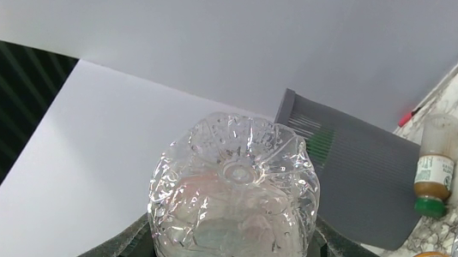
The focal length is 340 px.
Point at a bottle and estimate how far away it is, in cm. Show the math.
Pixel: (233, 206)
Opposite edges: (153, 237), (304, 256)
Size in the image = √((304 − 153)² + (256 − 237)²) = 152 px
Real size ≈ 5.2 cm
Distance from the camera = focal length × real size ÷ size in the image = 340 × 5.2 ÷ 152 = 11.6 cm
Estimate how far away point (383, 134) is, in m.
0.612
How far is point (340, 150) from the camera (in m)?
0.571
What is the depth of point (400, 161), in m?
0.582
